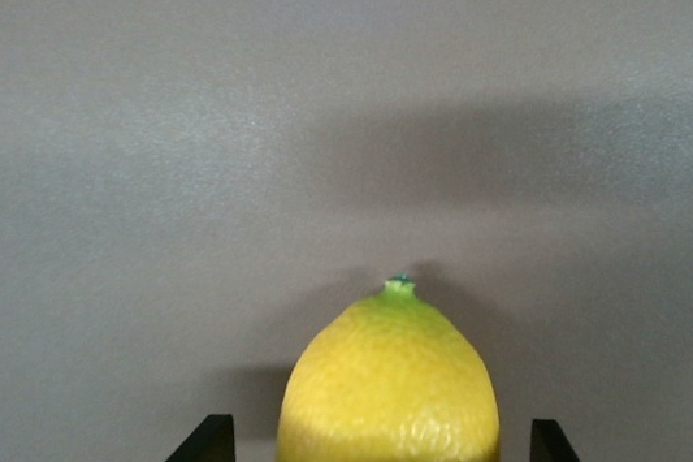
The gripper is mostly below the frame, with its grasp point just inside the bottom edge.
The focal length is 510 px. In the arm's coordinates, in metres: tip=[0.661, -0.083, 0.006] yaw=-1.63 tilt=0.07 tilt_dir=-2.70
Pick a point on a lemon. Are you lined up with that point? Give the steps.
Lemon: at (388, 430)
Where the gripper would land: (383, 443)
Error right in the picture ≈ 0.002 m
Error up in the picture ≈ 0.027 m
Picture right, in the arm's axes = (cos(yaw), sin(yaw)) = (cos(-1.63), sin(-1.63)) = (-0.059, -0.998)
Picture up, in the arm's axes = (-sin(yaw), cos(yaw)) = (0.998, -0.059)
Move = error right × picture right + error up × picture up = 0.002 × (-0.059, -0.998) + 0.027 × (0.998, -0.059) = (0.027, -0.004) m
Goal = tip + move = (0.661, -0.083) + (0.027, -0.004) = (0.688, -0.087) m
Length of the move = √(0.027² + (-0.004)²) = 0.027 m
Lined up (within 0.02 m)? 0.027 ≥ 0.02, so no
